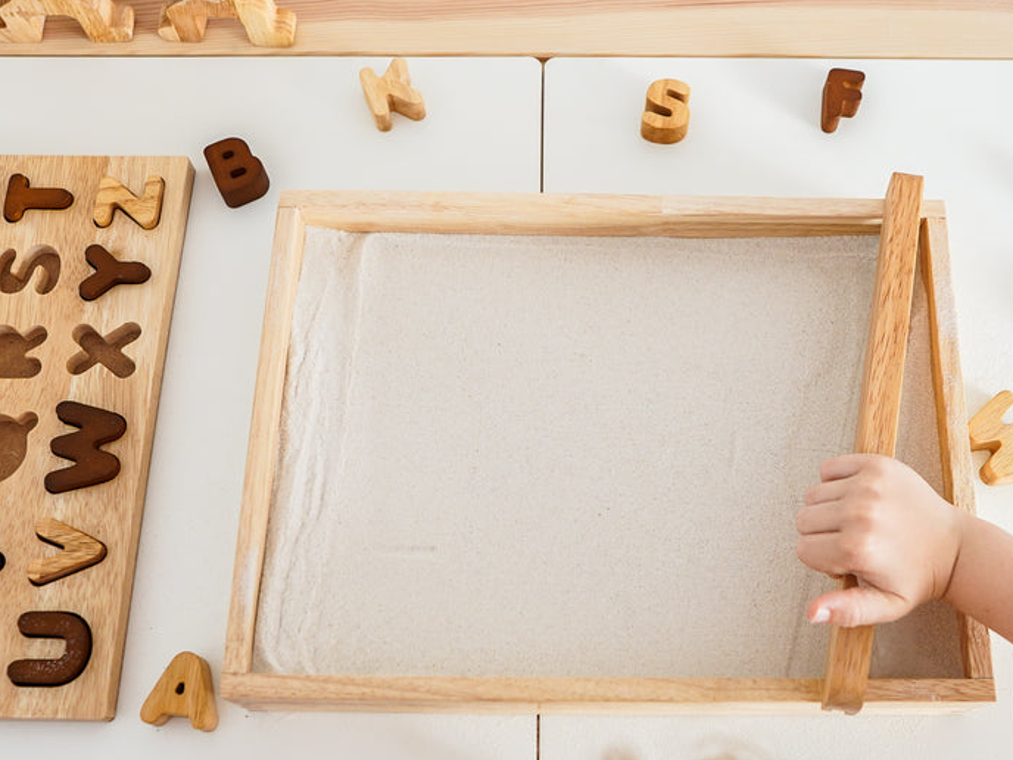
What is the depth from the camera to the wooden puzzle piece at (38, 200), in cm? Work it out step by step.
Edge pixels: (4, 198), (74, 198)
Actual size parallel to the image plane ~ 4.9 cm
Size in pixels = 74 - 4 = 70 px
Focal length ~ 1090 px
Distance from the camera = focal length * actual size / size in pixels = 1090 * 4.9 / 70 = 76.3 cm
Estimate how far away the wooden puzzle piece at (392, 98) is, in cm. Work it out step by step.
Edge pixels: (394, 58), (415, 120)
Actual size parallel to the image plane ~ 4.8 cm
Size in pixels = sqrt((415 - 394)**2 + (120 - 58)**2) = 65 px
Distance from the camera = focal length * actual size / size in pixels = 1090 * 4.8 / 65 = 80.5 cm
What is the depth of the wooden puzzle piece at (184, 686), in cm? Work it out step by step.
Edge pixels: (193, 653), (193, 728)
Actual size parallel to the image plane ~ 4.4 cm
Size in pixels = 728 - 653 = 75 px
Distance from the camera = focal length * actual size / size in pixels = 1090 * 4.4 / 75 = 63.9 cm
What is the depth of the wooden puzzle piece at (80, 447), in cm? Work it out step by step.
Edge pixels: (73, 401), (59, 493)
Actual size parallel to the image plane ~ 6.0 cm
Size in pixels = sqrt((73 - 59)**2 + (493 - 401)**2) = 93 px
Distance from the camera = focal length * actual size / size in pixels = 1090 * 6.0 / 93 = 70.3 cm
